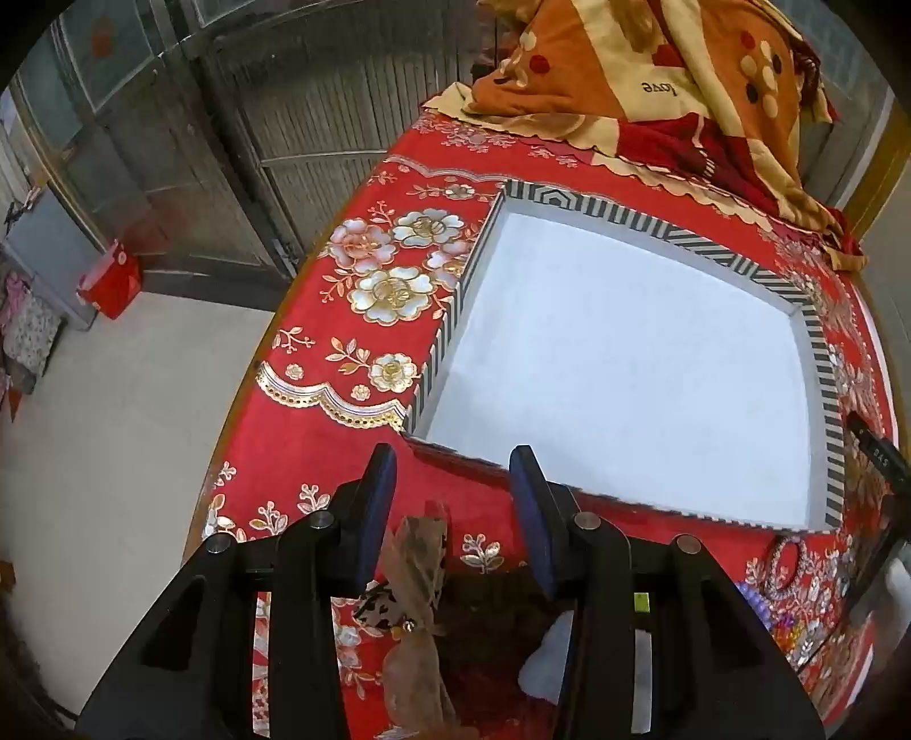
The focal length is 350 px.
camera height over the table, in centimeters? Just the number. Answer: 20.2
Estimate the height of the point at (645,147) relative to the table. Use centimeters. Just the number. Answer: 2.1
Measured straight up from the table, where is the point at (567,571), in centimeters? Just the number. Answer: 12.2
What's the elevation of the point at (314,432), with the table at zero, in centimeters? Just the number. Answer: 0.0
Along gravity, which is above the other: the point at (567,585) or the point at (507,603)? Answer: point at (567,585)
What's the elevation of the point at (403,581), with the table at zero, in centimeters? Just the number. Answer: 3.1
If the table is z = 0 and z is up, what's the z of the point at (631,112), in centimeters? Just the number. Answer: 4.2
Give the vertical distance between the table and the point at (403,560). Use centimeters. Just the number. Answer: 3.1
